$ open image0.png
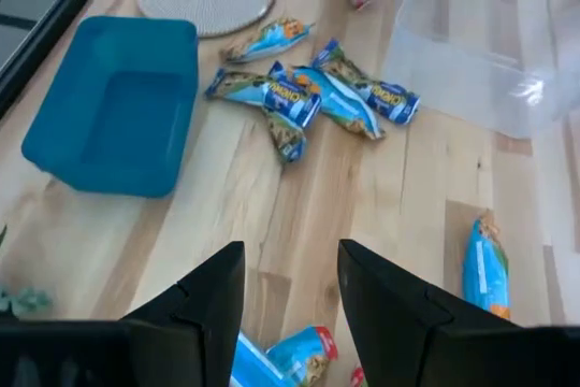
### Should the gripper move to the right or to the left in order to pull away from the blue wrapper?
left

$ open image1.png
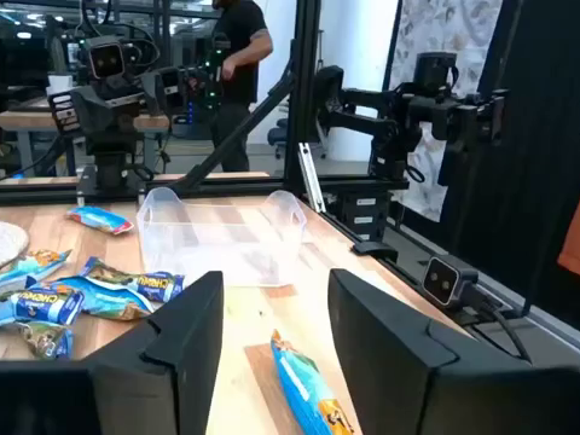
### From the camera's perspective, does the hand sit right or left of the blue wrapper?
right

